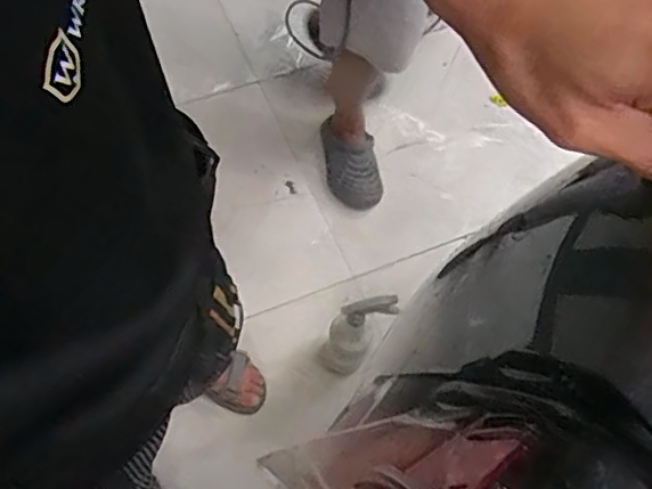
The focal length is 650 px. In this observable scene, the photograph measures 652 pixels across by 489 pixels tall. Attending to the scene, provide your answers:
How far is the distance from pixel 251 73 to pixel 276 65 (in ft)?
0.249

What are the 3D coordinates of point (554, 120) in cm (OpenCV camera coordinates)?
(7.8, -4.2, 22.5)

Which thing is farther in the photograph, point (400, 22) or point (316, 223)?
point (316, 223)

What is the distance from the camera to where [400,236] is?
159.6 centimetres

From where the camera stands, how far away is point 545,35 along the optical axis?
0.211m

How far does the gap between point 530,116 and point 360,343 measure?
3.389 ft

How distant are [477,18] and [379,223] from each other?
140.2cm

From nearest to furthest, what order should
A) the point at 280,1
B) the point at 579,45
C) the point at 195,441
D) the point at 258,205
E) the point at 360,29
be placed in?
the point at 579,45 → the point at 360,29 → the point at 195,441 → the point at 258,205 → the point at 280,1

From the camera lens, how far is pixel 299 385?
4.557 feet

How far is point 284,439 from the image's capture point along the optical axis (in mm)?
1325

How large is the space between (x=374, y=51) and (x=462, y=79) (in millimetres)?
669

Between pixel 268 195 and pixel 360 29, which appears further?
pixel 268 195

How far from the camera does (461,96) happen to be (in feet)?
5.821

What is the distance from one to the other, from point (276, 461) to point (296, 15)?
4.850 ft

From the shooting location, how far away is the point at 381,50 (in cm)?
117.3

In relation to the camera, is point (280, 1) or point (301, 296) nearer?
point (301, 296)

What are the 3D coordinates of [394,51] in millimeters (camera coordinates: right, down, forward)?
(122, -342, 1163)

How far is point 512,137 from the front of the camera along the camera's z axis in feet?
5.615

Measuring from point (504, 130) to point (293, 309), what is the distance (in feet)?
2.410

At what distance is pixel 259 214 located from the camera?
1626 millimetres

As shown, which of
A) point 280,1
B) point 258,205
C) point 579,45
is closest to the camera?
point 579,45

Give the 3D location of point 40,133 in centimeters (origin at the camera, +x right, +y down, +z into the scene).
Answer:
(-12.5, -4.8, 28.1)

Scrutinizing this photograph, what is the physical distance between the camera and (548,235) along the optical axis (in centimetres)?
113.9
